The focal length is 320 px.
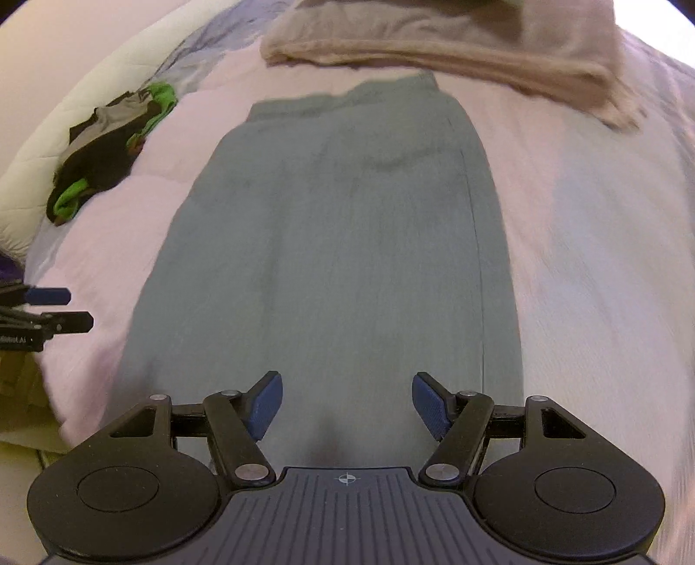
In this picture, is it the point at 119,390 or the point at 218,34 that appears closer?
the point at 119,390

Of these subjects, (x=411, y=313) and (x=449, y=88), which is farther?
(x=449, y=88)

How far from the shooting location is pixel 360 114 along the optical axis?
1.412 feet

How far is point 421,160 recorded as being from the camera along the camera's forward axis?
0.36 m

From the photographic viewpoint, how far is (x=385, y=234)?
0.33 metres

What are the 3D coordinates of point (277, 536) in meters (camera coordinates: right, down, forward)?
(-0.010, 0.039, 0.040)

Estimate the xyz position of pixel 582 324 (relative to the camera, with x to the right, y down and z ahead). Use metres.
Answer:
(0.228, 0.029, 0.237)

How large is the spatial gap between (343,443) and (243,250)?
0.810 ft

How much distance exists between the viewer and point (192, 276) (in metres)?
0.38

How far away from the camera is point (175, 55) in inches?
32.73

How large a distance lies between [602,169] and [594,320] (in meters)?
0.22

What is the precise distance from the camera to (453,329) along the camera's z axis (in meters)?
0.27

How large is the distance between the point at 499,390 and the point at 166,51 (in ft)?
4.56

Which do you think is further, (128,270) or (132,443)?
(128,270)

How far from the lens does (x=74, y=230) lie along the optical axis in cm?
58.0

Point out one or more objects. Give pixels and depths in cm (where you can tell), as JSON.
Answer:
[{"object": "white pillow", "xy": [57, 144]}, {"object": "folded beige towel", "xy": [456, 48], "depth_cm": 36.3}, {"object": "bedspread", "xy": [587, 239], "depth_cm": 26.6}]

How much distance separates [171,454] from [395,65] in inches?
23.37

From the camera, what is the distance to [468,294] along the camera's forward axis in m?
0.28
